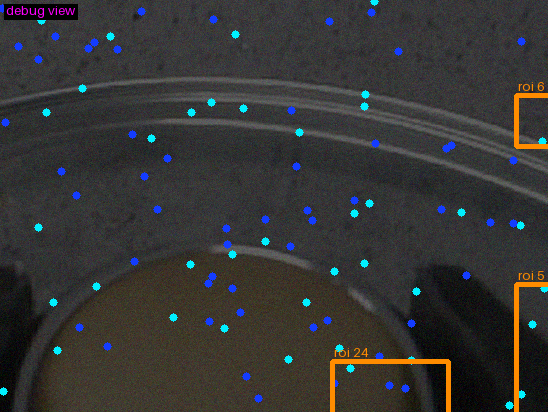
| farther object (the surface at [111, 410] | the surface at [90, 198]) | The surface at [90, 198]. |
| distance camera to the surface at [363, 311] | 10.2 cm. |
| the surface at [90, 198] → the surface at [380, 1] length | 10.2 cm. |
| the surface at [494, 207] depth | 24.5 cm. |
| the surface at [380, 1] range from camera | 28.3 cm. |
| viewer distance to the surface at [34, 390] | 9.4 cm. |
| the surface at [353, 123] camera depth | 24.6 cm. |
